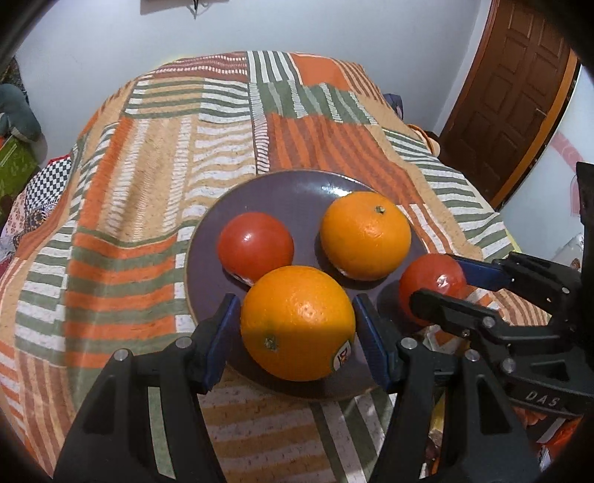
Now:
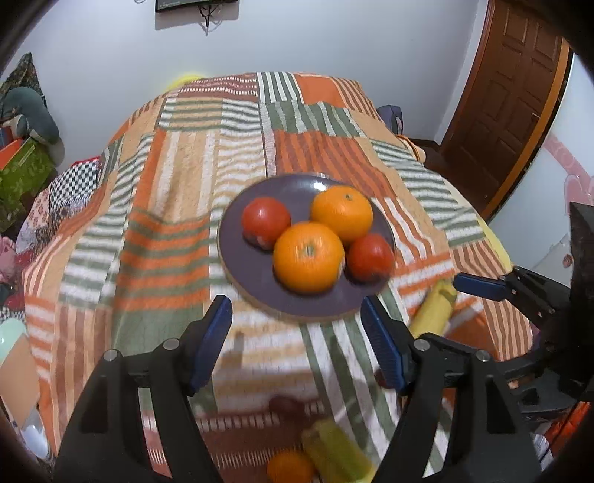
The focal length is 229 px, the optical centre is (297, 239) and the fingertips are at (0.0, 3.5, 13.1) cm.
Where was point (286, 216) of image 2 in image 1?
[286, 242]
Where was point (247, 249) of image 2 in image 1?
[229, 289]
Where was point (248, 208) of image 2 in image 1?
[228, 229]
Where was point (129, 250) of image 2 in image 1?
[74, 288]
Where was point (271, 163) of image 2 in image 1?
[262, 155]
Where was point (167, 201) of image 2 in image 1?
[125, 211]
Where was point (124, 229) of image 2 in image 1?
[69, 256]
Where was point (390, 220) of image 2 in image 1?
[420, 235]
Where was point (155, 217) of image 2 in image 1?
[108, 236]
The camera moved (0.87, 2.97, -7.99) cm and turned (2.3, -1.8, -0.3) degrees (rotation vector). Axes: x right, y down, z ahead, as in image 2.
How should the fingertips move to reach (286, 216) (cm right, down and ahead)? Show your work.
In image 1: (286, 242)
Lens distortion: small
Corrected for the turn = (286, 242) rotated by (-2.3, 1.8, 0.3) degrees = (293, 251)
Disparity in y = 251 - 216 = 35 px
Pixels from centre = 251 - 239 = 12 px
Depth = (focal length * move down - pixels from centre * move ahead) / disparity = (229 * 2.97 - 12 * (-7.99)) / 35 = (680.13 - (-95.88)) / 35 = 776.01 / 35 = 22.2 cm
Right of the camera = (x - centre x) * depth / focal length = (286 - 297) * 22.2 / 229 = -1.1 cm
Down from the camera = (y - centre y) * depth / focal length = (216 - 239) * 22.2 / 229 = -2.2 cm
From the fingertips = (right, down, depth) - fingertips = (-1.1, -2.2, 22.2) - (0.0, 3.5, 13.1) = (-1.1, -5.7, 9.1) cm
Would the fingertips close on that exact spot? no
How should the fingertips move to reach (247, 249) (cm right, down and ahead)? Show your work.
In image 1: (229, 289)
Lens distortion: small
Corrected for the turn = (229, 289) rotated by (-2.3, 1.8, 0.3) degrees = (236, 298)
Disparity in y = 298 - 249 = 49 px
Pixels from centre = 298 - 239 = 59 px
Depth = (focal length * move down - pixels from centre * move ahead) / disparity = (229 * 2.97 - 59 * (-7.99)) / 49 = (680.13 - (-471.41)) / 49 = 1151.54 / 49 = 23.5 cm
Right of the camera = (x - centre x) * depth / focal length = (247 - 297) * 23.5 / 229 = -5.1 cm
Down from the camera = (y - centre y) * depth / focal length = (249 - 239) * 23.5 / 229 = 1.0 cm
From the fingertips = (right, down, depth) - fingertips = (-5.1, 1.0, 23.5) - (0.0, 3.5, 13.1) = (-5.1, -2.5, 10.4) cm
Would the fingertips close on that exact spot? no
